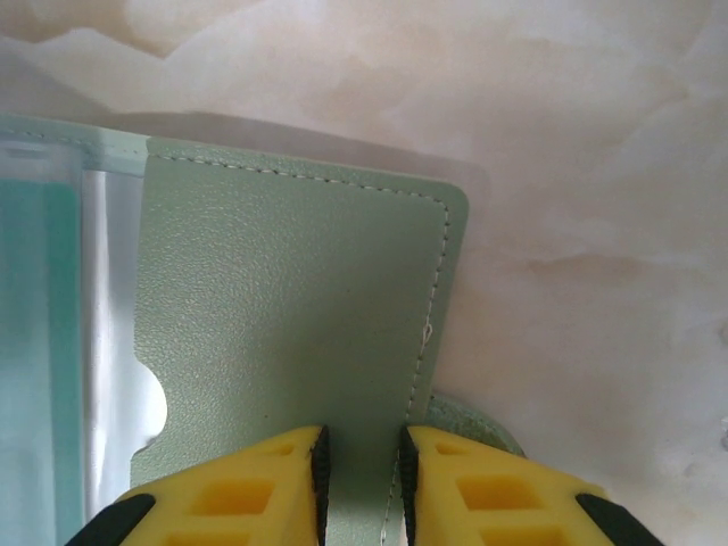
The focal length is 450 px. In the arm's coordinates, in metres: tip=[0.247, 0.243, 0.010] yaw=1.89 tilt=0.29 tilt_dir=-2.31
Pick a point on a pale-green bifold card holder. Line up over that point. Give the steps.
Pale-green bifold card holder: at (294, 283)
Where the gripper would land: (367, 446)
Error right in the image ≈ -0.014 m
Error up in the image ≈ 0.035 m
Image right, in the arm's axes = (cos(yaw), sin(yaw)) = (cos(1.89), sin(1.89)) = (-0.314, 0.949)
Image up, in the arm's axes = (-sin(yaw), cos(yaw)) = (-0.949, -0.314)
Move = error right * image right + error up * image up = -0.014 * (-0.314, 0.949) + 0.035 * (-0.949, -0.314) = (-0.029, -0.024) m
New position = tip + move = (0.247, 0.243) + (-0.029, -0.024) = (0.218, 0.219) m
Length of the move = sqrt((-0.029)^2 + (-0.024)^2) = 0.038 m
Lined up before the move (within 0.02 m)? 0.038 >= 0.02, so no
